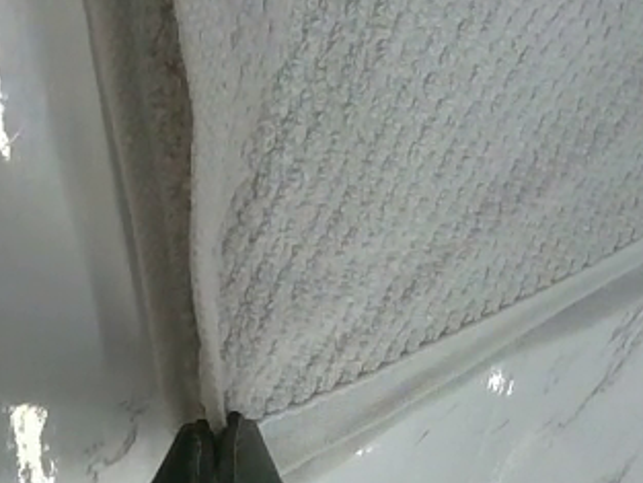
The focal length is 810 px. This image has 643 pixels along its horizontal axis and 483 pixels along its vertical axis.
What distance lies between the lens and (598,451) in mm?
294

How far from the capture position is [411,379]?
0.192m

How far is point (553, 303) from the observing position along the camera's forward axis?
216 millimetres

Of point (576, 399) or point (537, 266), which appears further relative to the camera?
point (576, 399)

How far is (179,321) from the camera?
0.142 m

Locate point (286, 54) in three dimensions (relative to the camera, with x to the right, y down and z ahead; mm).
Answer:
(-6, -29, 133)

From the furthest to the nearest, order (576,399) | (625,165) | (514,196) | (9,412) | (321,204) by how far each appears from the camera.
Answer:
(576,399) > (625,165) > (514,196) > (321,204) > (9,412)

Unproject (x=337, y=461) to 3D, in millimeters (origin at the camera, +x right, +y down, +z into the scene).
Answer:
(4, 53, 193)

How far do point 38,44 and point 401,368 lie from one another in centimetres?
11.2

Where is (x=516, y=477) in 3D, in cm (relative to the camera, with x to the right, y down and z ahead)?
(6.3, 7.7, 26.2)

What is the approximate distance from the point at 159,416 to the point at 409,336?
0.202 feet

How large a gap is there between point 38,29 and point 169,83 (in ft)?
0.075

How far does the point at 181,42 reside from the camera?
119mm

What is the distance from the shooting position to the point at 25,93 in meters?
0.105

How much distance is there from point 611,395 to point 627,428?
0.112ft

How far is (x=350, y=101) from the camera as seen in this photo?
0.145 metres

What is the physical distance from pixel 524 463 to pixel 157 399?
15.7 centimetres

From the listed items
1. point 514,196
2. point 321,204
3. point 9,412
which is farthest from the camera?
point 514,196

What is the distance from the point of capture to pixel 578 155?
0.628ft

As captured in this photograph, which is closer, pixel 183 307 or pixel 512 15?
pixel 183 307

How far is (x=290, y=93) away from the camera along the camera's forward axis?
13.6 centimetres

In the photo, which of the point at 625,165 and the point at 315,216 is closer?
the point at 315,216

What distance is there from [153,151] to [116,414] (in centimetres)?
5.0
